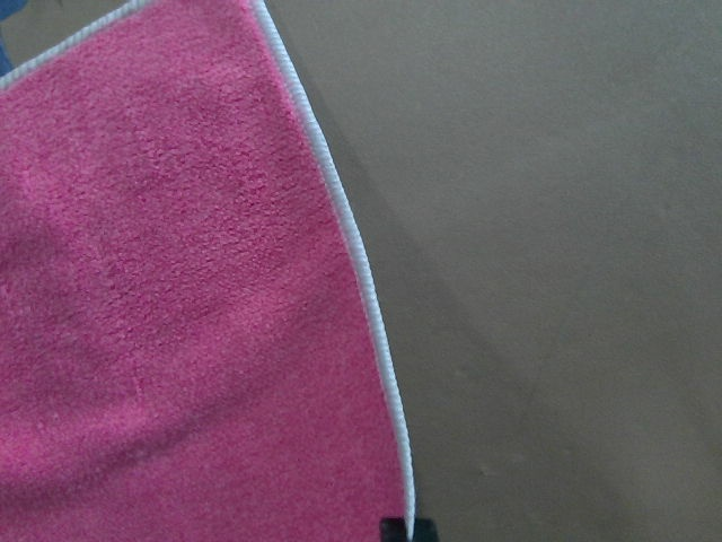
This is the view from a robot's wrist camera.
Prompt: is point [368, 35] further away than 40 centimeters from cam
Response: No.

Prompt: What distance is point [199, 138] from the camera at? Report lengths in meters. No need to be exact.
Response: 0.21 meters.

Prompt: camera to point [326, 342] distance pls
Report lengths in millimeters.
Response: 199 millimeters.

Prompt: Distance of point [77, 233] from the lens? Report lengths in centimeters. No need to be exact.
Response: 22 centimeters.

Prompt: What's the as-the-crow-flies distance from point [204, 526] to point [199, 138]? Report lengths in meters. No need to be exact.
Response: 0.16 meters.

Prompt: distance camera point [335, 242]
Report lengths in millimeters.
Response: 200 millimeters.

